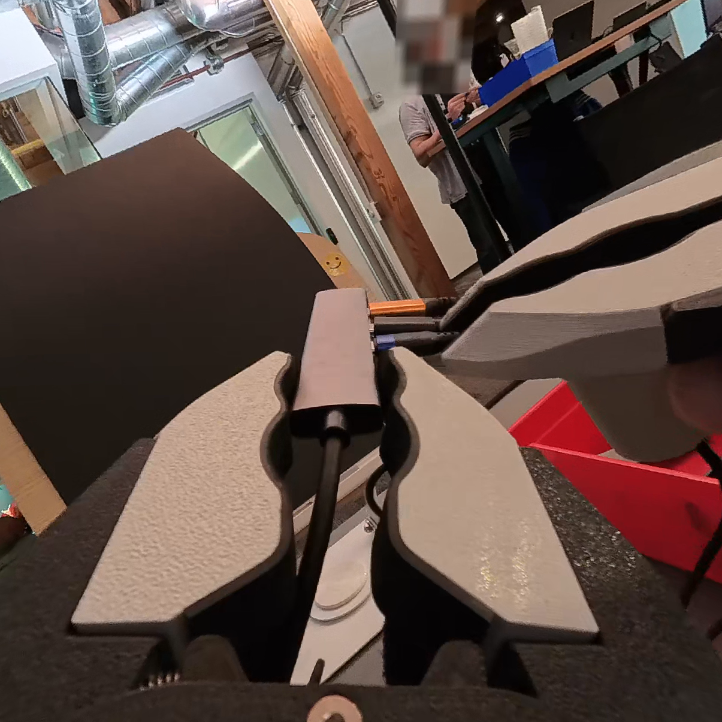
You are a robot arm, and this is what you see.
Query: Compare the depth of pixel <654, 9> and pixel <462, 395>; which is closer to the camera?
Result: pixel <462, 395>
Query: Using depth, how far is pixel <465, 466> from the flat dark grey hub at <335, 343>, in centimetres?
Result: About 6.2 cm, straight-line.
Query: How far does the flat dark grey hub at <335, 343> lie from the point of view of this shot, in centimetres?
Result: 13.9 cm or so.
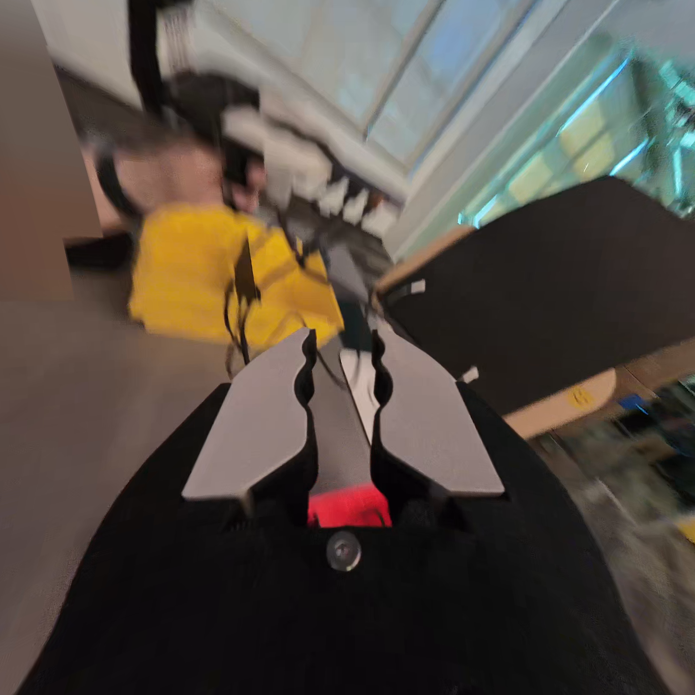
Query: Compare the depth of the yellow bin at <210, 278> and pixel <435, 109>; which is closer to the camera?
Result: the yellow bin at <210, 278>
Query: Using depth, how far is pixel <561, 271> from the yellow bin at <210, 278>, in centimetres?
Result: About 56.3 cm, straight-line.
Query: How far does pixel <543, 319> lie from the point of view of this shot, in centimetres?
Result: 39.9 cm or so.
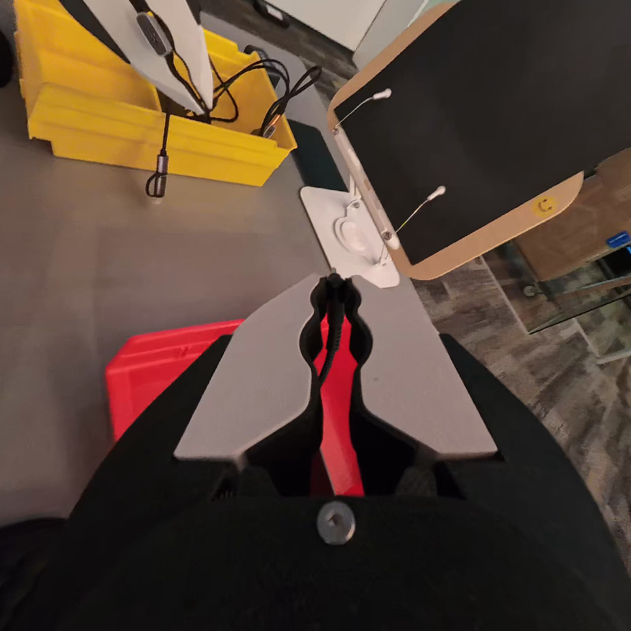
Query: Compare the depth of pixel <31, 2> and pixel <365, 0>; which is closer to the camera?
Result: pixel <31, 2>
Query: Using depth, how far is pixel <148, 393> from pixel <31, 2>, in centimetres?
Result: About 48.3 cm, straight-line.
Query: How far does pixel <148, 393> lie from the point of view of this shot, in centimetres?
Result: 33.3 cm or so.
